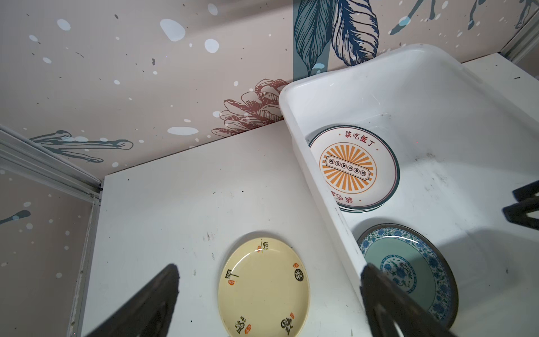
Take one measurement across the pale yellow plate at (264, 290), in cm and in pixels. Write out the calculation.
Physical span ≈ 15.3 cm
Edge pixels: (218, 287), (309, 287)
Span in the image = 309 - 218 = 91 px
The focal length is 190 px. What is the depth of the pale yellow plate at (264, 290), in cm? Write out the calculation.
Distance from the camera = focal length * physical span / span in the image = 190 * 15.3 / 91 = 31.9 cm
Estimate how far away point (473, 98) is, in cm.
30.7
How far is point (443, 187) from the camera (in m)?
0.375
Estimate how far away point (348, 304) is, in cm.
30.5
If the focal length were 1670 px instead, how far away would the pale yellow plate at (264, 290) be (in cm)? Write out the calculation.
Distance from the camera = focal length * physical span / span in the image = 1670 * 15.3 / 91 = 280.8 cm
